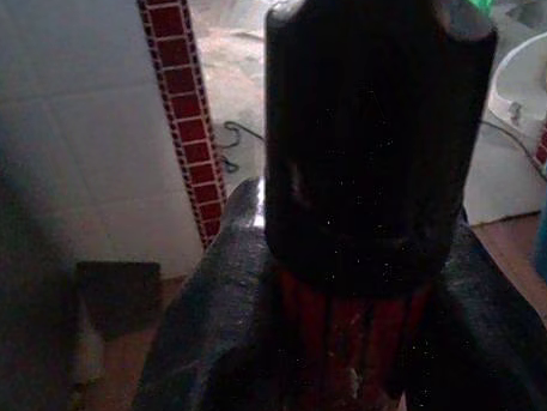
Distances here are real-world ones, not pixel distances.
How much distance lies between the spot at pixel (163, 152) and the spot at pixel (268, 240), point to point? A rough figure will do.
Just about 88 centimetres.
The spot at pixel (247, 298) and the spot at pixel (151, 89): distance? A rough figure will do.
Around 82 centimetres, point to point.
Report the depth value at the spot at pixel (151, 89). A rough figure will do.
Looks like 83 centimetres.
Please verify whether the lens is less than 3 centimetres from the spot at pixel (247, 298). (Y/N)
N
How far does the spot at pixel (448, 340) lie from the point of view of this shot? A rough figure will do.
The depth is 6 centimetres.
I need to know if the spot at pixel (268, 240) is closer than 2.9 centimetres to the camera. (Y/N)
N
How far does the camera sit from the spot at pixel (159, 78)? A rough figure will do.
Looks like 82 centimetres.
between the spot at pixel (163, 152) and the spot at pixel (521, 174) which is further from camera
Probably the spot at pixel (521, 174).
